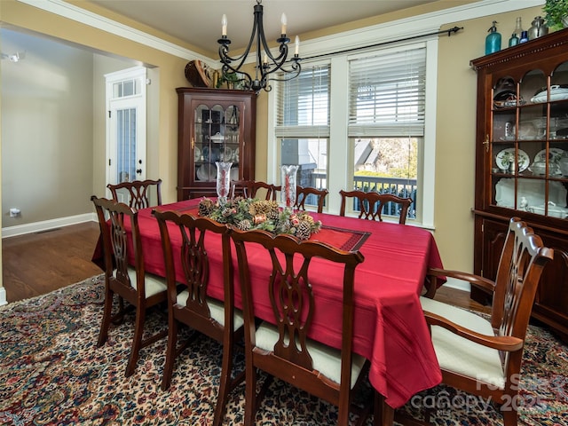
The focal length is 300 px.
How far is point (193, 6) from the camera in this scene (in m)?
3.02

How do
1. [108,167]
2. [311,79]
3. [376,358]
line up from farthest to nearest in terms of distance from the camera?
[108,167], [311,79], [376,358]

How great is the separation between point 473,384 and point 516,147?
2089 mm

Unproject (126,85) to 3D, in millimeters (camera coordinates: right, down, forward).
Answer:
(-2527, -2043, 4883)

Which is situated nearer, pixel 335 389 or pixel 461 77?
pixel 335 389

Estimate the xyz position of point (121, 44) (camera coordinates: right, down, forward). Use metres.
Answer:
(-1.79, -1.84, 3.34)

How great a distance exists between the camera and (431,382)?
3.56 feet

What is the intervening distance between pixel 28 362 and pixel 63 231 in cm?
374

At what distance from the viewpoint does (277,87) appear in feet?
12.8

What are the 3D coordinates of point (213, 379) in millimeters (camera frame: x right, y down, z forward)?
(-406, 958, 1752)

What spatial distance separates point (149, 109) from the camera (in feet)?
13.0

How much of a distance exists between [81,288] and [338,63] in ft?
11.6

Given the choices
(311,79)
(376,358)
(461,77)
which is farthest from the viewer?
(311,79)

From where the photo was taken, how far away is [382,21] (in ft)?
10.4

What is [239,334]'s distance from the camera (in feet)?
5.07

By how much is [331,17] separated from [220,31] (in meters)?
1.32

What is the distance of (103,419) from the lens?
1482 millimetres

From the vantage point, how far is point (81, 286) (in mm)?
2959

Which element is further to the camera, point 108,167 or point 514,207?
point 108,167

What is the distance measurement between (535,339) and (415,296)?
1835 mm

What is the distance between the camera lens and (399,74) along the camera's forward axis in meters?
3.13

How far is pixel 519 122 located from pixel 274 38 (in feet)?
9.16
